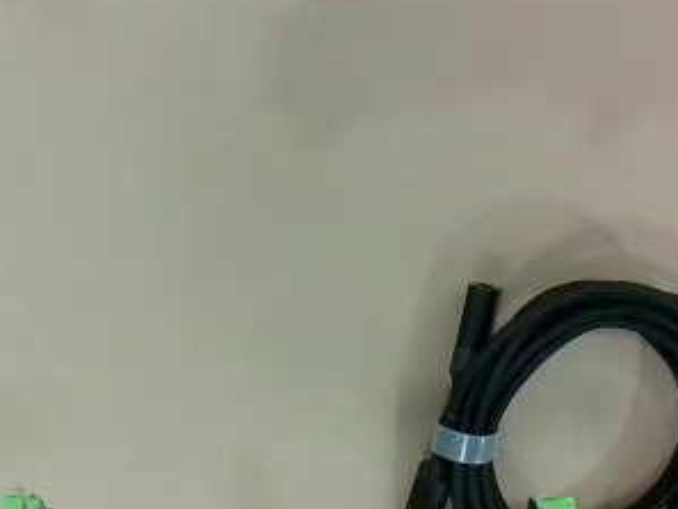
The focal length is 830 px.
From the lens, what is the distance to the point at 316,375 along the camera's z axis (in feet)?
0.918

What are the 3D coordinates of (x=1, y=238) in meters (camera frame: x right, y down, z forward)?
(-0.109, -0.006, 0.255)

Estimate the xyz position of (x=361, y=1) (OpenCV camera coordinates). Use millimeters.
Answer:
(8, -83, 265)

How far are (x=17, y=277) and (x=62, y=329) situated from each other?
0.023m

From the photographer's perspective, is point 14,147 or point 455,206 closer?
point 14,147

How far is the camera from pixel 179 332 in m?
0.270

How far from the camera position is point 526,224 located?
0.938ft

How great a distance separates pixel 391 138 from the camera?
27.3 centimetres

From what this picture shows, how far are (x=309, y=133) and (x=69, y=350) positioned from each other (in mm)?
107

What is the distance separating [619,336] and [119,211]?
185 millimetres

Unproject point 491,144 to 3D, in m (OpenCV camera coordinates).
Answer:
(0.052, -0.038, 0.280)

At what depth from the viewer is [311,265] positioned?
274 millimetres

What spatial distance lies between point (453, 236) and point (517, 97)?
2.08 inches

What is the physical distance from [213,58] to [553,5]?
11.9 centimetres

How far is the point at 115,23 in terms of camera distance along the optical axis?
9.93 inches

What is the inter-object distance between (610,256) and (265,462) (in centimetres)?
14.4

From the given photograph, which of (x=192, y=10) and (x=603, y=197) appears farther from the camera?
(x=603, y=197)

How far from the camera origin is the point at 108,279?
0.263 m

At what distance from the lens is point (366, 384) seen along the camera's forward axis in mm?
284

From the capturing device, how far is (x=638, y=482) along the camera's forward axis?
31.0 cm

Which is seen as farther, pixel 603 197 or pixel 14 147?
pixel 603 197
